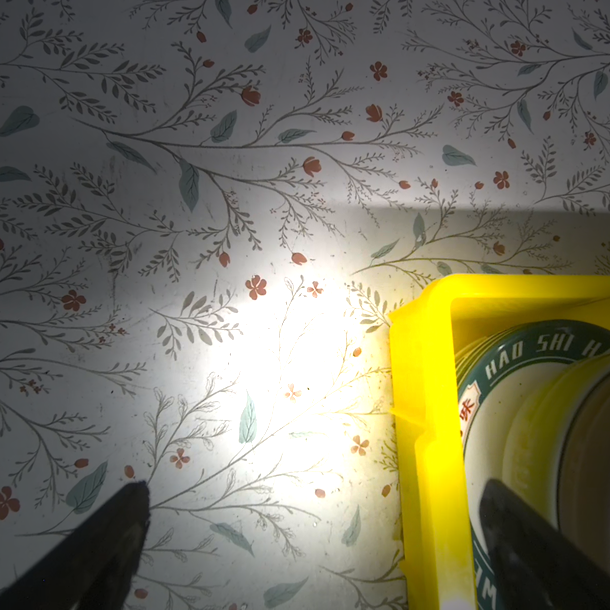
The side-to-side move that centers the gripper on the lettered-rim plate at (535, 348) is 161 millimetres right.
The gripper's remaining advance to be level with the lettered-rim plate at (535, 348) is 139 millimetres.
